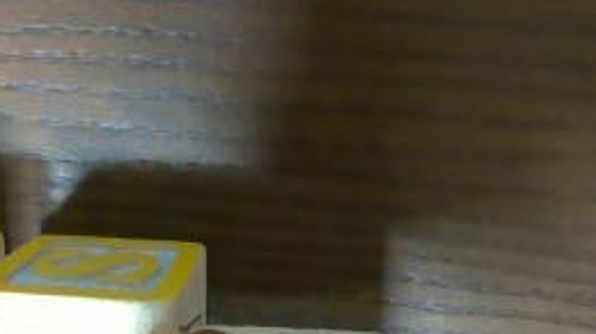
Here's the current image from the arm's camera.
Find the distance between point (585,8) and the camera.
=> 0.119 metres.
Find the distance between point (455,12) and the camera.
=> 0.120 metres.
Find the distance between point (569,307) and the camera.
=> 0.127 metres.
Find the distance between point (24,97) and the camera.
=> 0.124 metres.
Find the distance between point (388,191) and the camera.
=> 0.125 metres.
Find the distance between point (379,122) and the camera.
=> 0.123 metres.
